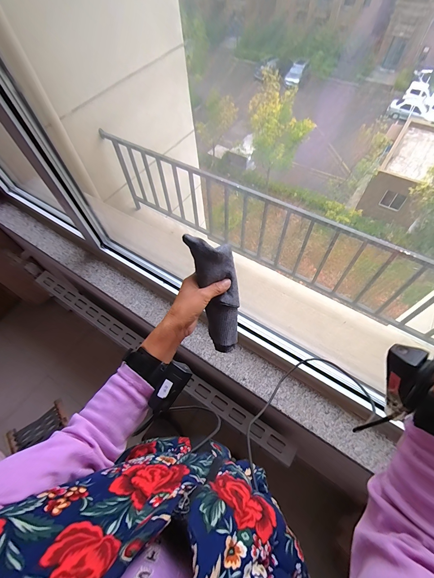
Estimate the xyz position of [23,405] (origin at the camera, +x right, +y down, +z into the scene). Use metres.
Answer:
(-1.078, 0.650, 1.470)

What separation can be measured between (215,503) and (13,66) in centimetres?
141.0

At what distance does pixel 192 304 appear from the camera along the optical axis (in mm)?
401

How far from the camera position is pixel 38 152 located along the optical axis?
25.68 inches

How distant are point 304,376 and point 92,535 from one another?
0.600 meters

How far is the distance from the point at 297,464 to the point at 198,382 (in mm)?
462

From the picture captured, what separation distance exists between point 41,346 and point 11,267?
52.4 centimetres

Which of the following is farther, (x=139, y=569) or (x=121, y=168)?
(x=121, y=168)

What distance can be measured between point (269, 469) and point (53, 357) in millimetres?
1342

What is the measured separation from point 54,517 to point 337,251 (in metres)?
1.565

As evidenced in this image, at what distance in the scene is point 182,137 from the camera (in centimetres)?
212.6

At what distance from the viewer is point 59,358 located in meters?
1.581

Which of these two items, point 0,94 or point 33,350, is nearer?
point 0,94

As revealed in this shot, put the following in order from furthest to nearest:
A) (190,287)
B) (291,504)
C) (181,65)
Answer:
1. (181,65)
2. (291,504)
3. (190,287)

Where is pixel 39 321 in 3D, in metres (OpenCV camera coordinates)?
(-1.033, 0.193, 1.538)

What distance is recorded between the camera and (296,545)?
261mm

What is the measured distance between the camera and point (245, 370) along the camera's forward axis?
2.337 ft

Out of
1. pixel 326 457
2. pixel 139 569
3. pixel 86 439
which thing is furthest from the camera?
pixel 326 457

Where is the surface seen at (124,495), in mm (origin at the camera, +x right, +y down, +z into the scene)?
(-81, 181, 230)

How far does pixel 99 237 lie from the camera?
0.882 metres

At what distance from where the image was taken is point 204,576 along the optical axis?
0.165 m

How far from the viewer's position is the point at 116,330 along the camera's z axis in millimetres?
1002

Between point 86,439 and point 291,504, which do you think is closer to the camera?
point 86,439
